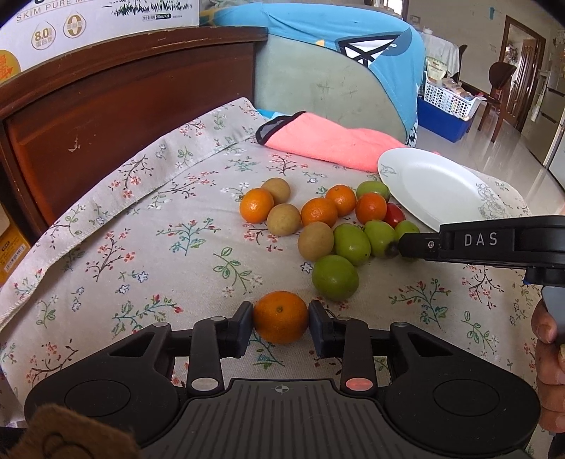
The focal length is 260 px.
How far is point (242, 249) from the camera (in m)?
0.214
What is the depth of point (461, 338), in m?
0.160
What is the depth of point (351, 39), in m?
0.344
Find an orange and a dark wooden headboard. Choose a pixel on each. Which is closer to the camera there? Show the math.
Orange: pixel (280, 316), depth ~ 13.4 cm
Dark wooden headboard: pixel (123, 116), depth ~ 23.9 cm
Depths: 13.4 < 23.9
Closer: orange
